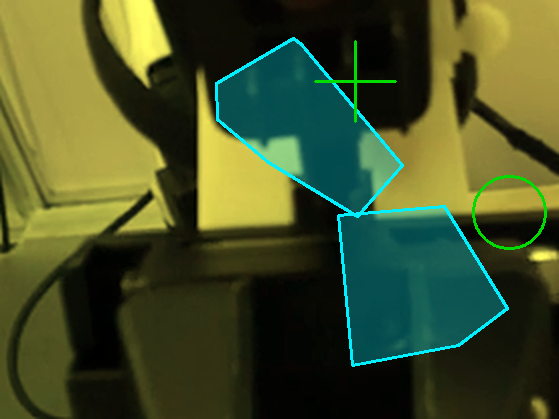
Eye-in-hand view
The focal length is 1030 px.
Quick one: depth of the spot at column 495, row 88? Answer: 72.7 centimetres
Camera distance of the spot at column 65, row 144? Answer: 82.1 centimetres
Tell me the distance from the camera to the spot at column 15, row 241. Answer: 80.7 centimetres
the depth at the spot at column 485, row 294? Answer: 15.7 centimetres
